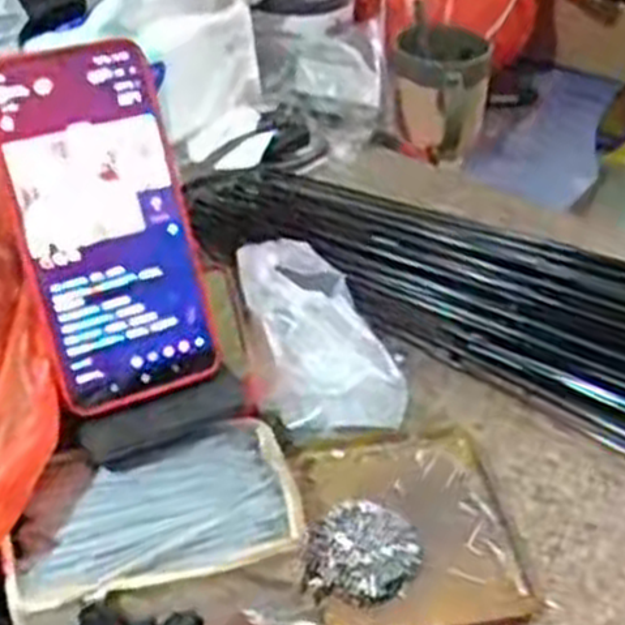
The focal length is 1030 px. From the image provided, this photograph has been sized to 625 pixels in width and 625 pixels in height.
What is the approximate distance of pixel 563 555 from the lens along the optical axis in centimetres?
49.6

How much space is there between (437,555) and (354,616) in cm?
5.4

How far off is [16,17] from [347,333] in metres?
0.35

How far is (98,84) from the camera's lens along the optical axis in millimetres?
473

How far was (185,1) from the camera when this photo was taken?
0.72 metres

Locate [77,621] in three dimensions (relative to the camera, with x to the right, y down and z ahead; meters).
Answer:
(-0.095, 0.125, 0.425)

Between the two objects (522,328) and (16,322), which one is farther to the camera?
(522,328)

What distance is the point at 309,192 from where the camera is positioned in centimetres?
71.5

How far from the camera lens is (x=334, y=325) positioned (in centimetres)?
53.3

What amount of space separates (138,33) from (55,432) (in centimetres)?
36.1

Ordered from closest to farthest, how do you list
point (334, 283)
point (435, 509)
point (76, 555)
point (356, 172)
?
point (76, 555), point (435, 509), point (334, 283), point (356, 172)

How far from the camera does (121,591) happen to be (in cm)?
43.4

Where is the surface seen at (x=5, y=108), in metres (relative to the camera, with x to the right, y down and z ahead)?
(-0.135, -0.090, 0.454)

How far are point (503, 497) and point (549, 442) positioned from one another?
52mm

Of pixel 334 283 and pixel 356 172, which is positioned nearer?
pixel 334 283

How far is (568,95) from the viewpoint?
101.6 cm

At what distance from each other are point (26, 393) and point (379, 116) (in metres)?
0.47

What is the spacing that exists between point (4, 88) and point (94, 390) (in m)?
0.14

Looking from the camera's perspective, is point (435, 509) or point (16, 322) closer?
point (16, 322)

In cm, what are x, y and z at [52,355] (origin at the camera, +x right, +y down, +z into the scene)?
(-11.6, 1.9, 46.8)

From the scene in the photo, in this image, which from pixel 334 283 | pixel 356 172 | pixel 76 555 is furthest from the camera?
pixel 356 172

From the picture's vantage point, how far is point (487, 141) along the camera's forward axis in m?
0.94

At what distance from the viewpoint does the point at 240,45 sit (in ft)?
2.53
